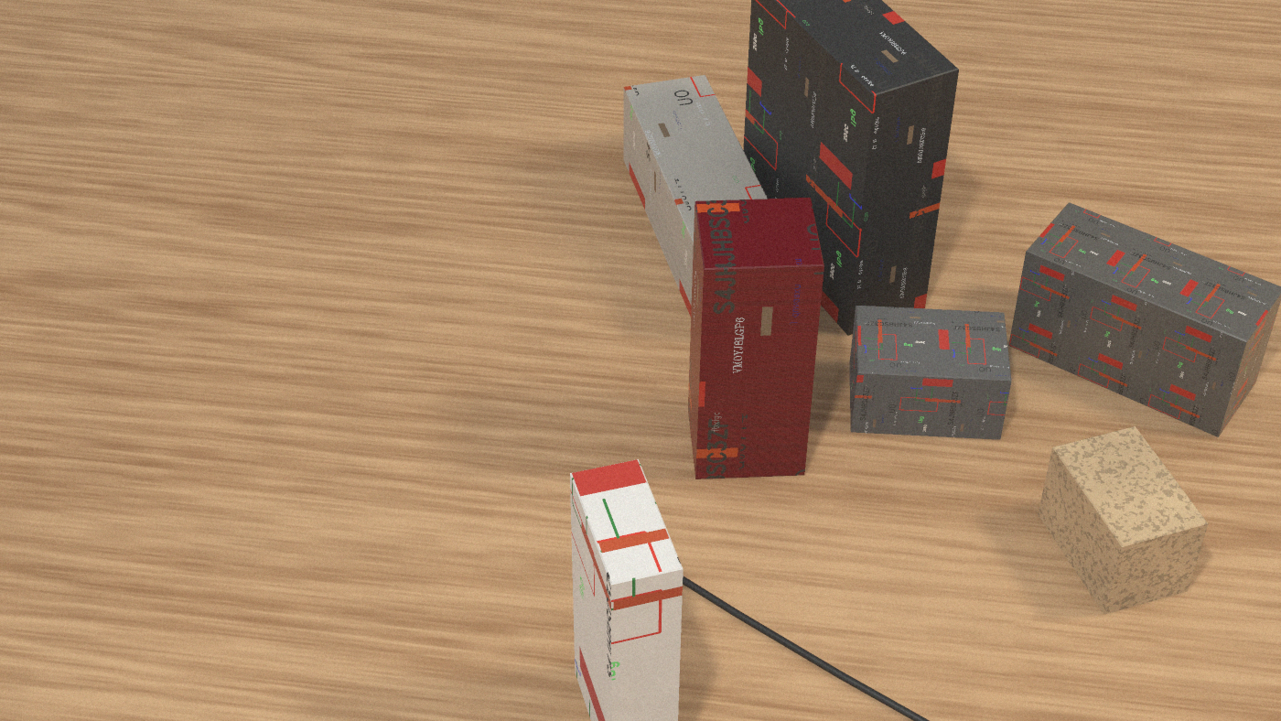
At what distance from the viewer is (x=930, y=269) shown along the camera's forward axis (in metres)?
1.377

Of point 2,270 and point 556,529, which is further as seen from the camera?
point 2,270

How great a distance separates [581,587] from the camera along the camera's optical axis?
3.531 ft

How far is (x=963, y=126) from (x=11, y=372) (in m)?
0.757

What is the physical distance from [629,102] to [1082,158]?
14.41 inches

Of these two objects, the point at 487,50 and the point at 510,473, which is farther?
the point at 487,50

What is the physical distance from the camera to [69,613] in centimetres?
119.0

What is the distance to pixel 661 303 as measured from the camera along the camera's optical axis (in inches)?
55.33

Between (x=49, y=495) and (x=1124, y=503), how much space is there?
0.683 meters

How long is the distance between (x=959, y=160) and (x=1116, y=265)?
10.16 inches

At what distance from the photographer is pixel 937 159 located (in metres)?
1.307

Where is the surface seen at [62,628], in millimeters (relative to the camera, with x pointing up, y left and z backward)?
(-163, 352, -1182)

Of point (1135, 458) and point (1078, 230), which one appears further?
point (1078, 230)

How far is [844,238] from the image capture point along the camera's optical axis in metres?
1.338

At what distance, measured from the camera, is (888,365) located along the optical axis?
1276mm

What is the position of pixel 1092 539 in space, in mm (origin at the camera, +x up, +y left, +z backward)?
(-109, -276, -1188)

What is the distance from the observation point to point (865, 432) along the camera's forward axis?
130.8 cm

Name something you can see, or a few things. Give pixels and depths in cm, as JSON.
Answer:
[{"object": "box", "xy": [1121, 520], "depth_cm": 116.7}]
